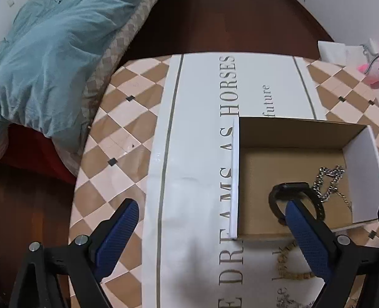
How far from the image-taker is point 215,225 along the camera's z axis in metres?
0.215

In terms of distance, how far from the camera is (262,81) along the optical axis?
0.955 ft

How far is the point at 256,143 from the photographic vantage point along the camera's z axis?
231mm

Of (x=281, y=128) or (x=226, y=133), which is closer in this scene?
(x=281, y=128)

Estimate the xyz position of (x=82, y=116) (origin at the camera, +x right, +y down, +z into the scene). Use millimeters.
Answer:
(-230, -75, 354)

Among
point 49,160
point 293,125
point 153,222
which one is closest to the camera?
point 293,125

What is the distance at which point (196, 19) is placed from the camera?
120.7 centimetres

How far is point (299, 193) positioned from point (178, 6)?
1857mm

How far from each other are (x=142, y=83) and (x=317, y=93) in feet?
1.049

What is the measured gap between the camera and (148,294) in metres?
0.190

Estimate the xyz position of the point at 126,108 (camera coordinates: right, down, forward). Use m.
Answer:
(-0.110, -0.077, 0.311)

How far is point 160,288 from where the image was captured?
0.629ft

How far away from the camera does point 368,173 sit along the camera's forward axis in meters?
0.152

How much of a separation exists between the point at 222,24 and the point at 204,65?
1134mm

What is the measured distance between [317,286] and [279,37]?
1358 millimetres

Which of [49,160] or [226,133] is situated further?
[49,160]

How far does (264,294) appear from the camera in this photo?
6.65 inches
